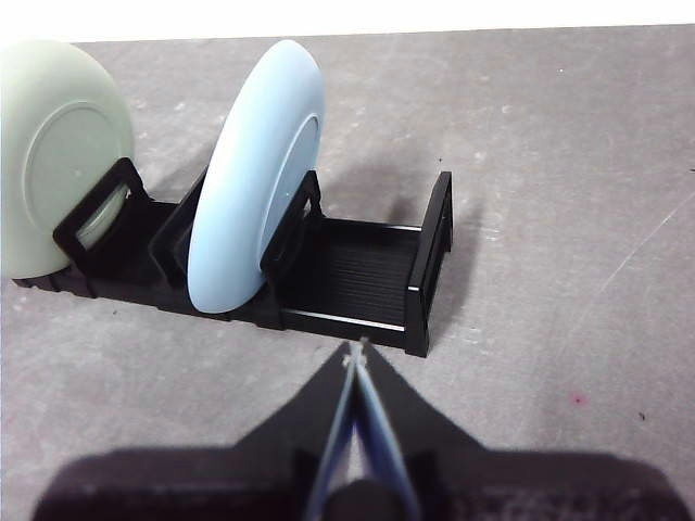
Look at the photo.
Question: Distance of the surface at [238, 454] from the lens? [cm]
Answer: About 5.7 cm.

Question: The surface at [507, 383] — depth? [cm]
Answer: About 33.3 cm.

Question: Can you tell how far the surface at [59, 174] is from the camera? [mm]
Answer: About 392 mm.

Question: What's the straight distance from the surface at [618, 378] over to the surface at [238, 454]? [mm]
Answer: About 329 mm.

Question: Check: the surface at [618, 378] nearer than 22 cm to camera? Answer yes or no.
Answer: No.

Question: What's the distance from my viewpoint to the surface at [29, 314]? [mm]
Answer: About 446 mm.

